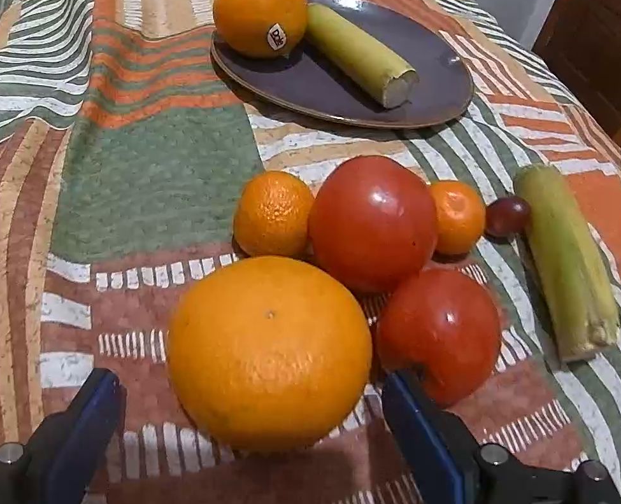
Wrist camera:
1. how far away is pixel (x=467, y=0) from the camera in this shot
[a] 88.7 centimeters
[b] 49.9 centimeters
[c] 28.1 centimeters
[b]
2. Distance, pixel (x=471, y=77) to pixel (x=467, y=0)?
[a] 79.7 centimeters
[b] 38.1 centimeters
[b]
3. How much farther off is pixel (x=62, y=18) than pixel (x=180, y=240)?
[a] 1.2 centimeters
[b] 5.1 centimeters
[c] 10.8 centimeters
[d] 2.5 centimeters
[c]
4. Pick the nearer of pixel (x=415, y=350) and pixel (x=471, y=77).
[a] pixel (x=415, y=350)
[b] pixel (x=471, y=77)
[a]
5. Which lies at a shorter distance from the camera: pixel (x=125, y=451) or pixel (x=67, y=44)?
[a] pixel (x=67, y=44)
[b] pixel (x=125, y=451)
[b]
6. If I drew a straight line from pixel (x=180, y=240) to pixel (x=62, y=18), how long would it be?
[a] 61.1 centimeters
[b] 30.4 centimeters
[b]
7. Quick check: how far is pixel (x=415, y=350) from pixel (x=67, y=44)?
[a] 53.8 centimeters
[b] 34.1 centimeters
[b]
